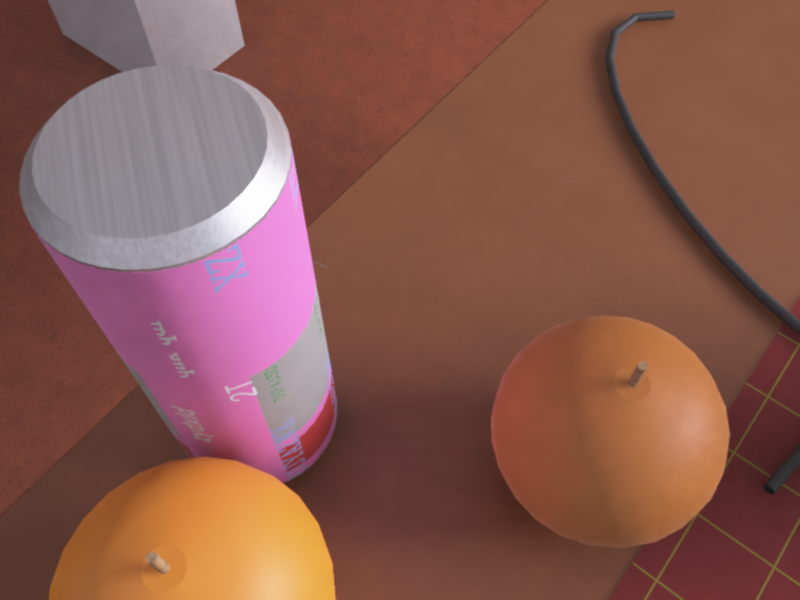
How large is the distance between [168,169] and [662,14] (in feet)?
0.99

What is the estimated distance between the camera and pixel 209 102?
0.504 ft

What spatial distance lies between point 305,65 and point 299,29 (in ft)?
0.40

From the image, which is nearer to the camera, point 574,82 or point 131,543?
point 131,543

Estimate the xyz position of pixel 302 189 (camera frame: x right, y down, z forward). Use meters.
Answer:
(-0.194, -0.220, 1.516)

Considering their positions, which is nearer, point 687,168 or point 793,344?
point 793,344

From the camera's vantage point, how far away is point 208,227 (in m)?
0.14

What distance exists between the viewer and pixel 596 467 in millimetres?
195

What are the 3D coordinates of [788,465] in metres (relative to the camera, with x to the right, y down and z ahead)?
(0.126, 0.054, 0.248)

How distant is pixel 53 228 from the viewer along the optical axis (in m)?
0.14

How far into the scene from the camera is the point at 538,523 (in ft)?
0.80

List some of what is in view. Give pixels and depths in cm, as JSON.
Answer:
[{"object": "can", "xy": [192, 257], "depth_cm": 13.8}]

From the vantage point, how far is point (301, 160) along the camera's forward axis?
61.27 inches

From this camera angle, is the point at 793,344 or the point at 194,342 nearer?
the point at 194,342

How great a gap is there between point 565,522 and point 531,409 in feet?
0.10

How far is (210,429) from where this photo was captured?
0.20 metres

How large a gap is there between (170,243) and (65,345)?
1316 mm

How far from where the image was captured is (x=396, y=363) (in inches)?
10.73
